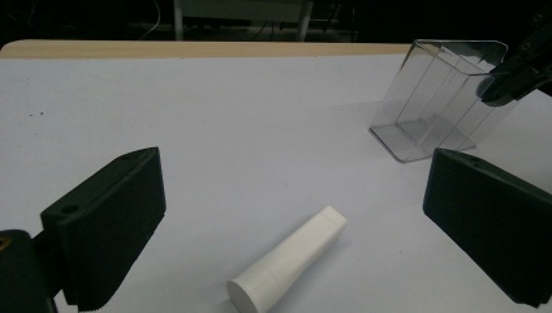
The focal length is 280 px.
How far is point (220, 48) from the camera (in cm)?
41.8
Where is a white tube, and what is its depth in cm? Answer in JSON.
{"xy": [289, 260], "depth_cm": 16.5}
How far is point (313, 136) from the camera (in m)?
0.294
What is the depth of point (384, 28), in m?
1.470
